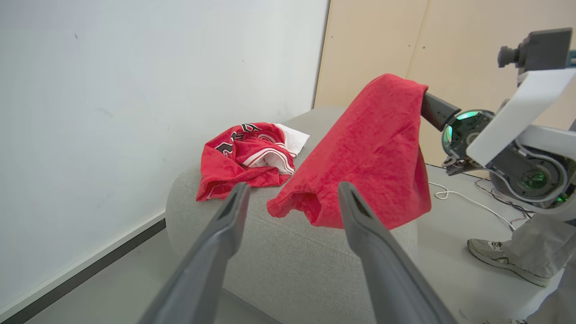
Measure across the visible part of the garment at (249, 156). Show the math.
True size ≈ 13.8 cm
Edges: (242, 124), (257, 186)
Size in pixels = √((257 − 242)² + (186 − 124)²) = 64 px
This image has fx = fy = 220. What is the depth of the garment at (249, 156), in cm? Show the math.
Depth = focal length × true size / size in pixels = 220 × 13.8 / 64 = 47.4 cm
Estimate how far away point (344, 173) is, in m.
0.23
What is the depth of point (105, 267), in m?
0.62
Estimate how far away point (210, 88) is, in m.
0.78
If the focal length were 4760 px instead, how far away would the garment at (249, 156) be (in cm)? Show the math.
Depth = focal length × true size / size in pixels = 4760 × 13.8 / 64 = 1026.4 cm
